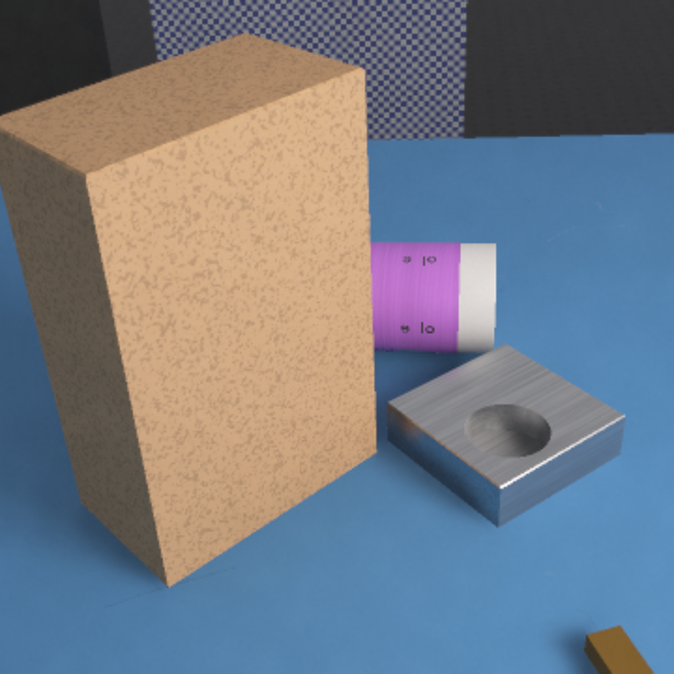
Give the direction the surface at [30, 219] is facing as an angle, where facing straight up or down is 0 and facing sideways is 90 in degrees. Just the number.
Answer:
90
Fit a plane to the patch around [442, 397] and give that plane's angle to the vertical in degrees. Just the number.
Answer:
90
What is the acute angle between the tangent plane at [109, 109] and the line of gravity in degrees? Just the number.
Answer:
90
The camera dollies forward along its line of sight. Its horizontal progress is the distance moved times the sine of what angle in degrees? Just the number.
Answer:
56
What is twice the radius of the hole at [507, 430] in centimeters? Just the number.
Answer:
3
